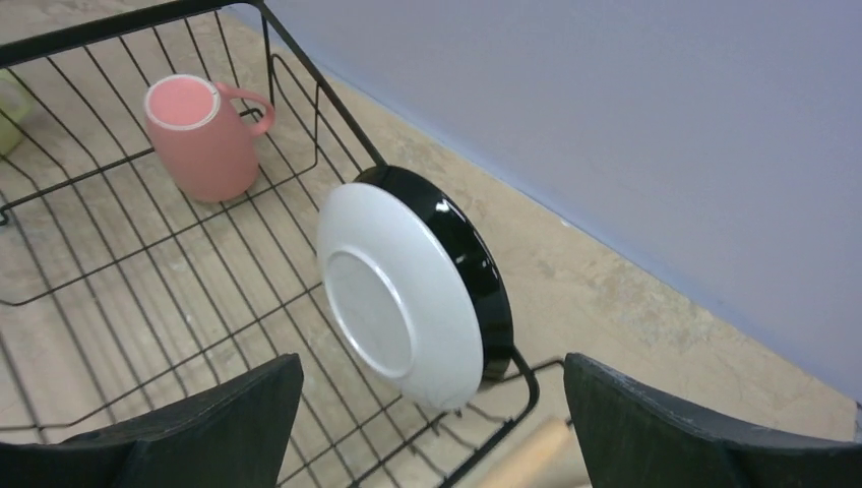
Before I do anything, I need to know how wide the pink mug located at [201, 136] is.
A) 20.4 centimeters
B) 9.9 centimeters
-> B) 9.9 centimeters
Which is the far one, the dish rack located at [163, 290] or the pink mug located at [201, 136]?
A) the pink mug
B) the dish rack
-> B) the dish rack
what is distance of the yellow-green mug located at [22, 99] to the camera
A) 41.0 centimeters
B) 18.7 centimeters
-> A) 41.0 centimeters
